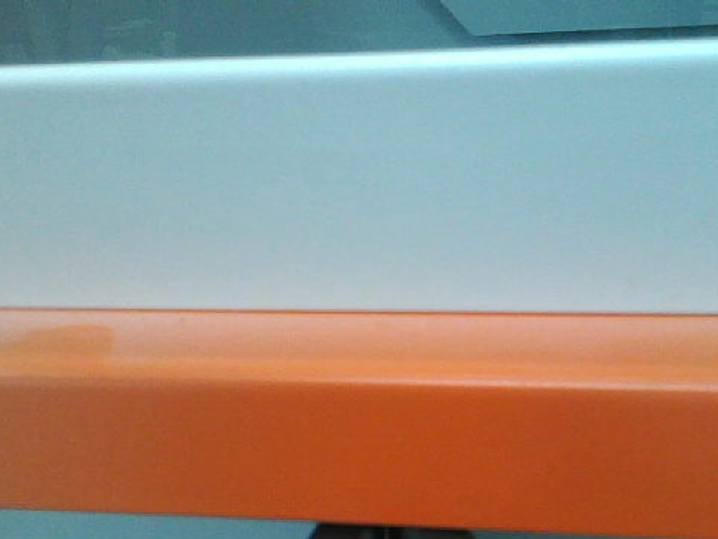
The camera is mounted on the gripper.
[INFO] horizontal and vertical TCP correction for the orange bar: 0.0cm to the right / 2.9cm up
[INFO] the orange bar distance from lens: 8.7cm
